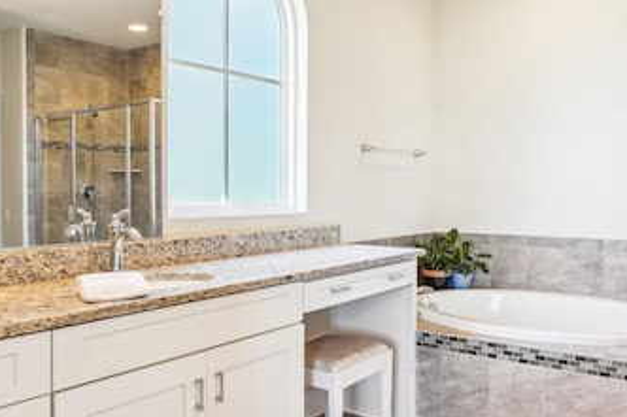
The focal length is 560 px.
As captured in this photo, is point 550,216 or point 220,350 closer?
point 220,350

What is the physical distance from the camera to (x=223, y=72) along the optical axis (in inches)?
105

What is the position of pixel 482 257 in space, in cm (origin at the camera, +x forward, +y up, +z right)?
(357, -32, 111)

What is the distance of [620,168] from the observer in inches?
122

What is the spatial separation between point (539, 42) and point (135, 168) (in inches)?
101

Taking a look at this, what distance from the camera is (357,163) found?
125 inches

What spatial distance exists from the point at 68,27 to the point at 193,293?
1.03 metres

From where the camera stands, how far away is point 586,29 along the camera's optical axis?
3193 millimetres

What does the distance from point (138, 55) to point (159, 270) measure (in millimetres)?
801

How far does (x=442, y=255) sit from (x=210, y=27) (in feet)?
6.20

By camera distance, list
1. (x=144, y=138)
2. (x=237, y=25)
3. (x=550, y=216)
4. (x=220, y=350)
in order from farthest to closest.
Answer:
(x=550, y=216)
(x=237, y=25)
(x=144, y=138)
(x=220, y=350)

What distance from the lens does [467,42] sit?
369 centimetres

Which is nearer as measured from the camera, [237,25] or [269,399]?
[269,399]

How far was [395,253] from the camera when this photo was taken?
8.55ft

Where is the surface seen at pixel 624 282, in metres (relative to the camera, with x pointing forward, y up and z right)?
(3.07, -0.43, 1.80)

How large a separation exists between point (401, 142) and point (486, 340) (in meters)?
1.44

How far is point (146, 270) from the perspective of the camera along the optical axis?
2.15m

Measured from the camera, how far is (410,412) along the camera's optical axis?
9.00 feet

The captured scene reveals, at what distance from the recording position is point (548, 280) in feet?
11.0

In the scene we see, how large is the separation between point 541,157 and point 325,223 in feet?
4.88

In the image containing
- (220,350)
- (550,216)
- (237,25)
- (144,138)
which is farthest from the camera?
(550,216)

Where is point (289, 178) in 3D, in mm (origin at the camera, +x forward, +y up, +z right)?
(2881, 156, -105)

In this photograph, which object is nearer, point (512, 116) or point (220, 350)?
point (220, 350)
